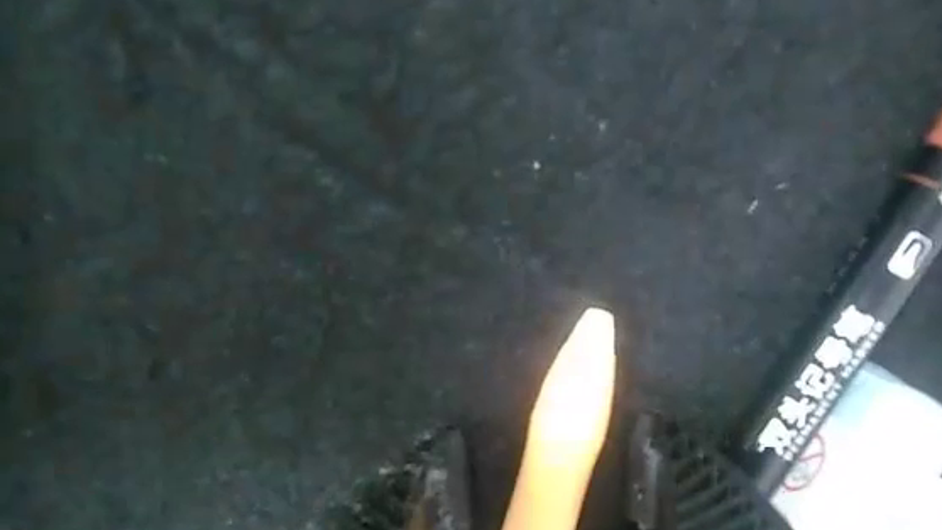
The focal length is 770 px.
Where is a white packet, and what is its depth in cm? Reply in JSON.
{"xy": [897, 517], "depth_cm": 13.3}
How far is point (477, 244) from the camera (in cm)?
12.3
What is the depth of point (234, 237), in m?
0.120
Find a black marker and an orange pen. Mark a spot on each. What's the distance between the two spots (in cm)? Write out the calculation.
Black marker: at (880, 305), depth ≈ 12.3 cm
Orange pen: at (550, 476), depth ≈ 12.9 cm
Gap in the image plane ≈ 6.0 cm
Depth gap = 12.9 − 12.3 = 0.6 cm
Straight-line distance = √(gap in the image plane² + depth gap²) = √(6.0² + 0.6²) = 6.0 cm
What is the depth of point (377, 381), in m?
0.128
